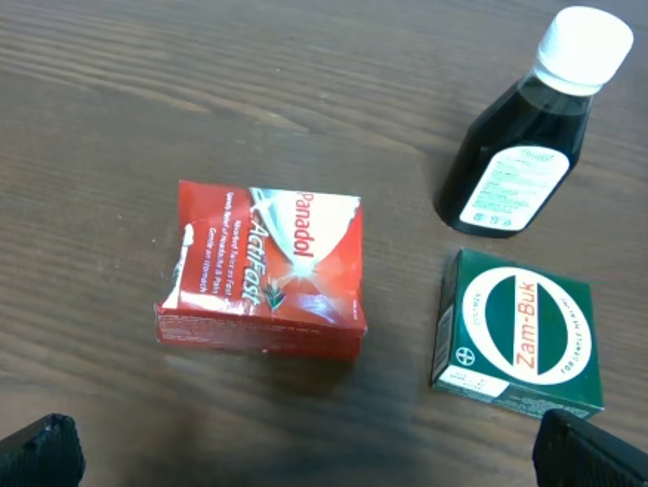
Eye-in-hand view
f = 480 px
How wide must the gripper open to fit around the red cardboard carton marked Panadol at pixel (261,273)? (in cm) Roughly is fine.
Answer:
Approximately 8cm.
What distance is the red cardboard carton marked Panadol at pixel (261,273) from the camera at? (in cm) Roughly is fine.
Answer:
It's roughly 20cm from the lens.
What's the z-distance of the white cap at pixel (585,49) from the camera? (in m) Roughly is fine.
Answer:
I'd say 0.18m.
